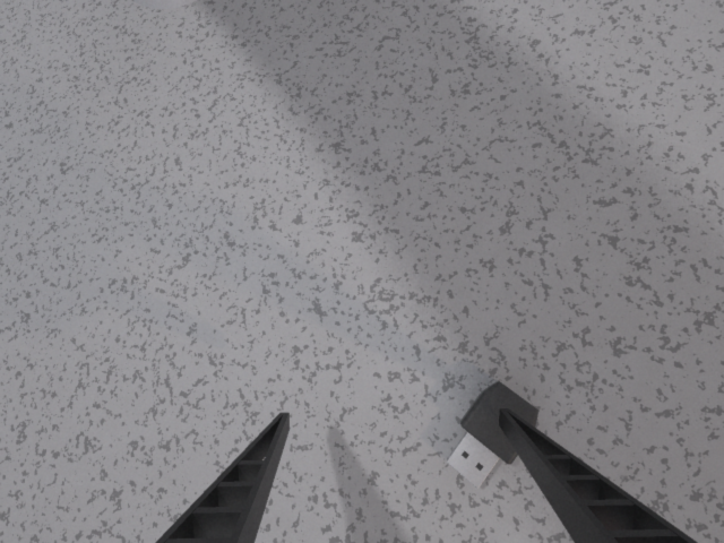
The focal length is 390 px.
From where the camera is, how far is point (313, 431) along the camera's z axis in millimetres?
143

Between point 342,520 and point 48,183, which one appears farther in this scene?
point 48,183

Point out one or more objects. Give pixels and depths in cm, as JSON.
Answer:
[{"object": "plug", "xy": [488, 433], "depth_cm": 12.2}]

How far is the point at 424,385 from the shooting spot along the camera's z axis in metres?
0.14

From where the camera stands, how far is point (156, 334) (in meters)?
0.17

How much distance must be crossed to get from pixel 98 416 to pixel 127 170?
11.8 cm

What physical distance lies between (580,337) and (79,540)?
0.20 metres

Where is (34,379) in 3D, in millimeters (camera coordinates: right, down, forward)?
(-149, 49, 176)

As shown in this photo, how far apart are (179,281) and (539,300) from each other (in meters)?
0.15

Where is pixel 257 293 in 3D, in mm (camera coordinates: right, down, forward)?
(-44, 9, 163)

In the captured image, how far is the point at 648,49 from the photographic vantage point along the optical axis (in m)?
0.15

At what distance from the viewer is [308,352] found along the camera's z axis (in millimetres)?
152

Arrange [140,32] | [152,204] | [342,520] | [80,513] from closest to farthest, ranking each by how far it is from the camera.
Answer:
[342,520]
[80,513]
[152,204]
[140,32]

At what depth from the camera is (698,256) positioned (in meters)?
0.13

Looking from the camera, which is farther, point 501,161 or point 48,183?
point 48,183

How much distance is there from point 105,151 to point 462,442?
220mm

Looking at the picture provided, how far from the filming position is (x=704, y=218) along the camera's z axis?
13.4 cm

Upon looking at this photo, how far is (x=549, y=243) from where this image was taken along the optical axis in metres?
0.14
